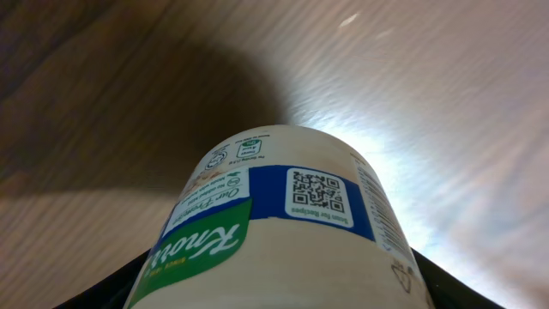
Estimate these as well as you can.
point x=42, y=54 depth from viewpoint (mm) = 93
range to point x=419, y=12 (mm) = 119
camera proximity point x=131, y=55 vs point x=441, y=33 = point x=131, y=55
